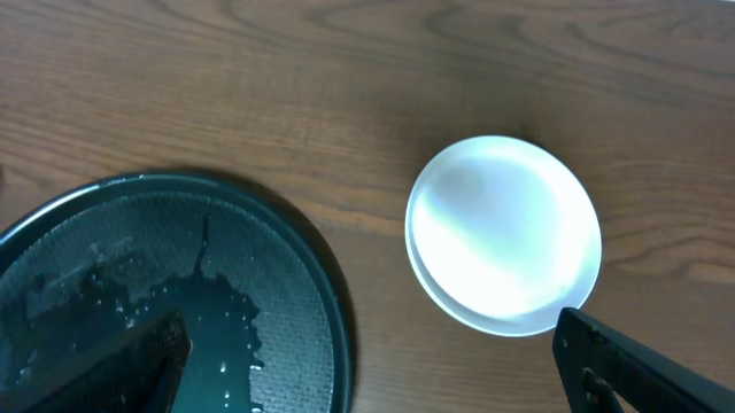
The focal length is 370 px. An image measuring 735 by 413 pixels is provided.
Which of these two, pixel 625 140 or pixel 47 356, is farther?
pixel 625 140

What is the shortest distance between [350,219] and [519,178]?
0.172 m

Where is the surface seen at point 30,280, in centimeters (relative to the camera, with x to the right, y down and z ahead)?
(-30.3, 6.9, 33.5)

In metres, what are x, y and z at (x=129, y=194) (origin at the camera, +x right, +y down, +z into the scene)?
(-0.226, -0.010, 0.356)

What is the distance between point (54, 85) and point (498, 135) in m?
0.468

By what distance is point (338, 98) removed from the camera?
401mm

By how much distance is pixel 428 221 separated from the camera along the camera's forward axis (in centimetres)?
35.7

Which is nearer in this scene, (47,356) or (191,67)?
(47,356)

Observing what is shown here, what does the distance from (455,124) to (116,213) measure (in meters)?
0.350

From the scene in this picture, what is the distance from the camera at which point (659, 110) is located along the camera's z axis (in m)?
0.407

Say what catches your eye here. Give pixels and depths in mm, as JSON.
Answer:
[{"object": "wet tray", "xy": [281, 303], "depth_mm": 339}, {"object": "stacked pale round plates", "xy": [504, 234], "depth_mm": 359}]

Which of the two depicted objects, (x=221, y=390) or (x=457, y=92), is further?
(x=457, y=92)

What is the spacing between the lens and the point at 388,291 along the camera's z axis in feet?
1.148

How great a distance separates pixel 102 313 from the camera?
333 millimetres

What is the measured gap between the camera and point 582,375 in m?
0.084

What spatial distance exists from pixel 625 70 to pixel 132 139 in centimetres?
54.4

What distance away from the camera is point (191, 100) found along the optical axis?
395mm

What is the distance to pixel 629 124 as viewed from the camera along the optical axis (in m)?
0.402
